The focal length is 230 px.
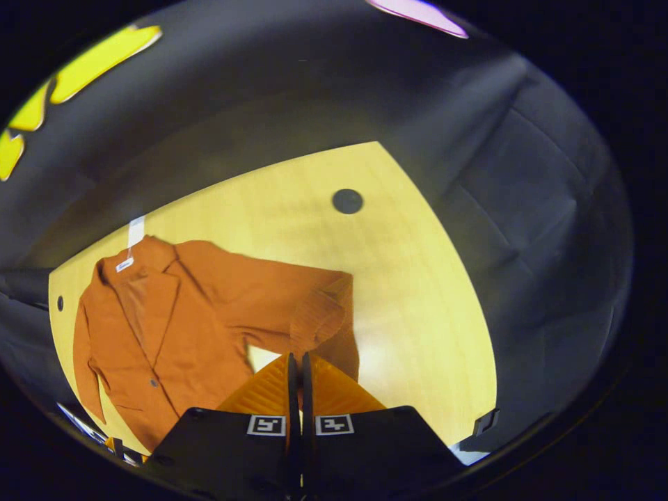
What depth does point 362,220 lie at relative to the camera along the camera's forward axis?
1.237ft

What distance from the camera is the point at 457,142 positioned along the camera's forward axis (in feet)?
1.63

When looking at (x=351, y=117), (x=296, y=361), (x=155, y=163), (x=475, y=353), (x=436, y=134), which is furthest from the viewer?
(x=436, y=134)

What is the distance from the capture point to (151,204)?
0.35 m

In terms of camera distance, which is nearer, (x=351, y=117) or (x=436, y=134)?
(x=351, y=117)

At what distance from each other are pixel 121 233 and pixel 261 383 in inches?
21.26

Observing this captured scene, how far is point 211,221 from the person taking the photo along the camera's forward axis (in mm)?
368

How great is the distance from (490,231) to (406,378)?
594 mm

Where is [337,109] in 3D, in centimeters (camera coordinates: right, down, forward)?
(1.7, -27.8, 32.0)

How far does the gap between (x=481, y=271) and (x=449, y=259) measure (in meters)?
0.49

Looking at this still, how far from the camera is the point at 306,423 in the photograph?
2.54 inches

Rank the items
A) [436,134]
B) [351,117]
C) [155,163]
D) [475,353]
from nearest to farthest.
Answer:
[155,163], [475,353], [351,117], [436,134]

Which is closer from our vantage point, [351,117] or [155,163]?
[155,163]

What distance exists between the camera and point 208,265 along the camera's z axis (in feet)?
1.06

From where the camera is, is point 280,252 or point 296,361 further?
point 280,252

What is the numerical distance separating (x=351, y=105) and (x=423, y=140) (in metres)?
0.25

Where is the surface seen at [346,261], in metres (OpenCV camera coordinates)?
(0.020, 0.019, 0.345)

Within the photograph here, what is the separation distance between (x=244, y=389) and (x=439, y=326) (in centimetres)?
30.9

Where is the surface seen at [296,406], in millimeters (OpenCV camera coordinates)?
(-14, 80, 77)

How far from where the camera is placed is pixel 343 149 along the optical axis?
0.45 m

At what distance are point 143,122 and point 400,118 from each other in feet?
1.52

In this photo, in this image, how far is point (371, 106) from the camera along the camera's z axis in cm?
33.3

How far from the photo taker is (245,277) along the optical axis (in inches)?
12.79
